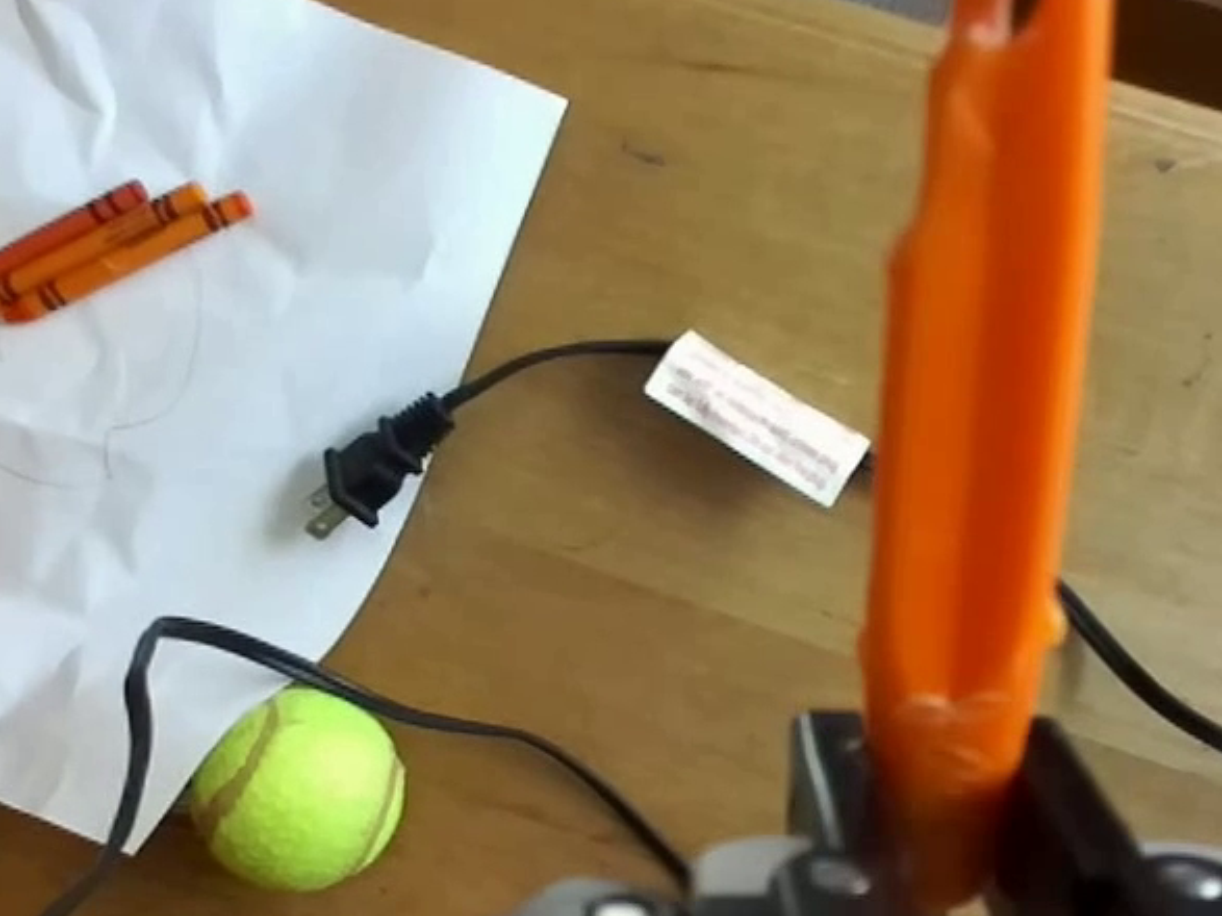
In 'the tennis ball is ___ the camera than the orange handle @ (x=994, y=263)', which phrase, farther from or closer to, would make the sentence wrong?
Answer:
closer to
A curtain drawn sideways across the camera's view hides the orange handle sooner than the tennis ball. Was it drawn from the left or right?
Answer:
right
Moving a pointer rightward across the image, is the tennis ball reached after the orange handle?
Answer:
no
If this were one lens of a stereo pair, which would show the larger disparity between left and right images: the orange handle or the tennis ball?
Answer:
the orange handle
